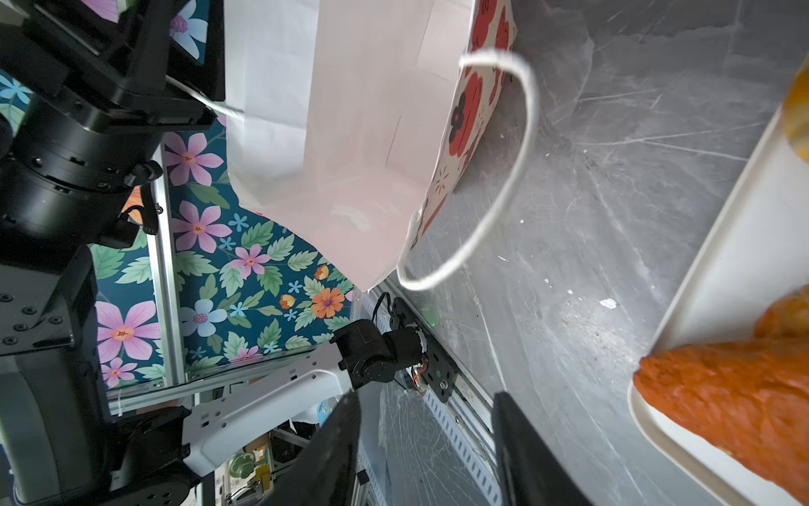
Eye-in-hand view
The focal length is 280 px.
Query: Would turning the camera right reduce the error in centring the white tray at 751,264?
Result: yes
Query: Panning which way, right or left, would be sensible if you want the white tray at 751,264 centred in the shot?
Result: right
